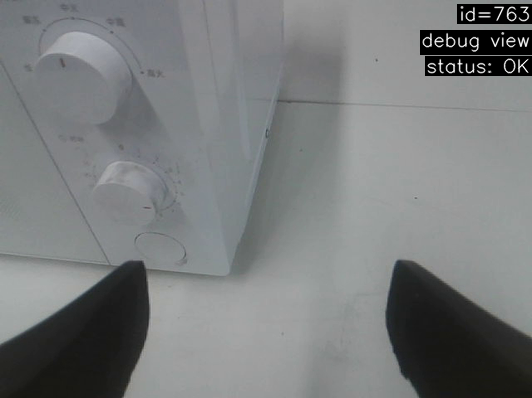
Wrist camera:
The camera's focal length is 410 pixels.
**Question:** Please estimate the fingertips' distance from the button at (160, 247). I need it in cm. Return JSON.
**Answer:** {"value_cm": 18.4}

